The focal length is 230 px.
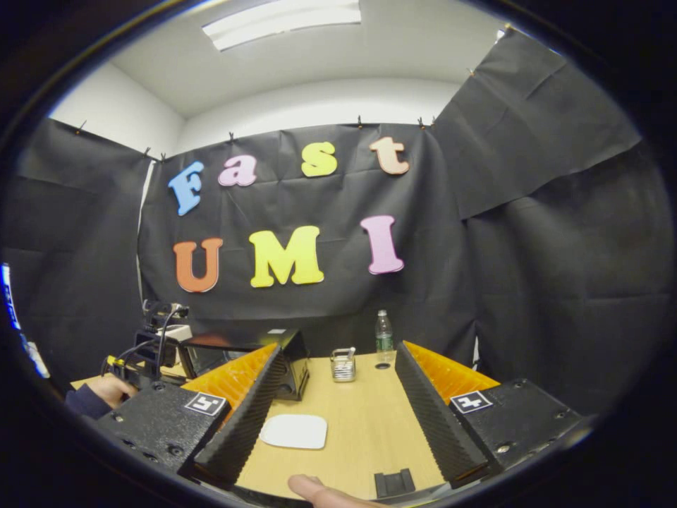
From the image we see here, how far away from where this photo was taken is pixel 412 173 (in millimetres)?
1072

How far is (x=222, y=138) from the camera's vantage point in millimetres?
1283

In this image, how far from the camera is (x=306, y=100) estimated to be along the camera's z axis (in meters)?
1.404

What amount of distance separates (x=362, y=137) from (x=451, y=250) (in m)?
0.885

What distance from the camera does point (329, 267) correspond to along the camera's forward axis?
1048 mm

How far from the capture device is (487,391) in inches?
2.61

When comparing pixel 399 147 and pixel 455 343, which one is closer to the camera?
pixel 455 343

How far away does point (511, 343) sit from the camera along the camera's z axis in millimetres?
646

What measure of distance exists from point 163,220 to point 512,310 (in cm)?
187.5

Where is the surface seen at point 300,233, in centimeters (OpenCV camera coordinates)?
(-18.6, -11.7, 110.2)

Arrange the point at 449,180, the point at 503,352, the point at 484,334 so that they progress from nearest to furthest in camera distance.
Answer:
the point at 503,352 < the point at 484,334 < the point at 449,180

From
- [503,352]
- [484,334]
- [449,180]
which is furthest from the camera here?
[449,180]

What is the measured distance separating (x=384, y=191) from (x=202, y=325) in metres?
1.227

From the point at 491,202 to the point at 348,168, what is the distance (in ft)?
2.472

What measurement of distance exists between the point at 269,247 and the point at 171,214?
0.731 m

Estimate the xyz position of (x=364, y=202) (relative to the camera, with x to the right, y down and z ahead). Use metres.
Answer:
(0.129, -0.295, 1.100)

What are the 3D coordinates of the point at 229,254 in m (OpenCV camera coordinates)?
(-0.548, -0.001, 1.045)

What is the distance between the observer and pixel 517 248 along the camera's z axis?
65.4 centimetres

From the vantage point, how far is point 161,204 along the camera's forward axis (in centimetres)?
107.7

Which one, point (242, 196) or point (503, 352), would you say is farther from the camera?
point (242, 196)

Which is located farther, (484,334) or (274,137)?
(274,137)

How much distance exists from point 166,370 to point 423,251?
1.279 m

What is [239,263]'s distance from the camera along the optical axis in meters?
1.042
